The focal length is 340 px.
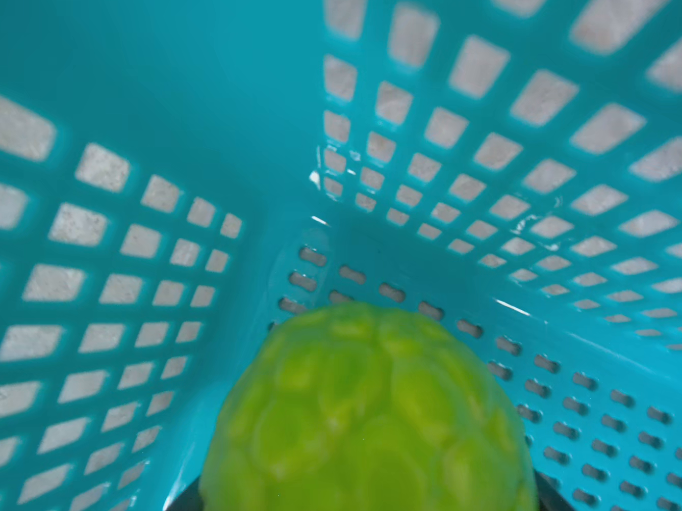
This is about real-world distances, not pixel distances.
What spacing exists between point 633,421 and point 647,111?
0.386 ft

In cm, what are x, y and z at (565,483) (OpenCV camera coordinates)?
(8.4, 8.0, 11.7)

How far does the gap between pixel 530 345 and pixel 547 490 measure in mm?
59

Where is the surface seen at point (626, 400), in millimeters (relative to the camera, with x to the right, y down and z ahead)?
(108, 52, 118)

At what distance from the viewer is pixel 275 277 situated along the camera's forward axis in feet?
0.419

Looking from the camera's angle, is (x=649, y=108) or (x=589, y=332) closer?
(x=649, y=108)

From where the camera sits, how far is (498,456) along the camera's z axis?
6.1 cm

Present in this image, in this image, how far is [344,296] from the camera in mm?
126

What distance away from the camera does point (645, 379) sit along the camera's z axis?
117 mm

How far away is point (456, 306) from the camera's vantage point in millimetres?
123

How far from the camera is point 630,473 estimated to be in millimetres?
115

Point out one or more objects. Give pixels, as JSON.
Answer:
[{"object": "bare green custard apple", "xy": [370, 438]}]

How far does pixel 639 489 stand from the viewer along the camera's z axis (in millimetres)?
114

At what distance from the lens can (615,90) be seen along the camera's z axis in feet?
0.170

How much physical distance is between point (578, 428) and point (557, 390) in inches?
0.61
